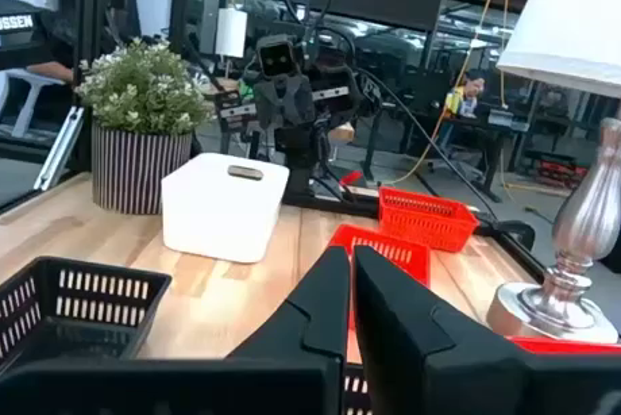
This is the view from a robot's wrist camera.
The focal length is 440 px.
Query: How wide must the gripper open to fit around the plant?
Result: approx. 12.9 cm
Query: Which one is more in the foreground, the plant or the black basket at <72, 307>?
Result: the black basket
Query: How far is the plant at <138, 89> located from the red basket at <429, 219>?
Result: approx. 44.7 cm
